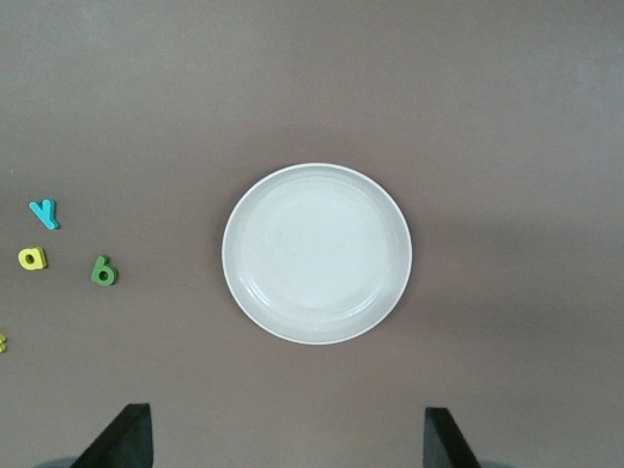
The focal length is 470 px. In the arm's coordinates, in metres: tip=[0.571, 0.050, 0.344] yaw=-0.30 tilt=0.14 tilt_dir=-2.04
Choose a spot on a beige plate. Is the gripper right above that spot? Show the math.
Beige plate: pixel (316, 253)
Spot straight below the gripper: (316, 225)
Gap right in the image ≈ 0.000 m
Gap up in the image ≈ -0.031 m
Image right, in the arm's axes = (cos(yaw), sin(yaw)) = (cos(-0.30), sin(-0.30)) = (0.955, -0.296)
Image up, in the arm's axes = (-sin(yaw), cos(yaw)) = (0.296, 0.955)
Move = gap right × image right + gap up × image up = 0.000 × (0.955, -0.296) + (-0.031) × (0.296, 0.955) = (-0.009, -0.030) m
New position = tip + move = (0.571, 0.050) + (-0.009, -0.030) = (0.562, 0.020) m
Distance to move = √((-0.009)² + (-0.030)²) = 0.031 m
Lined up (within 0.02 m)? 0.031 ≥ 0.02, so no
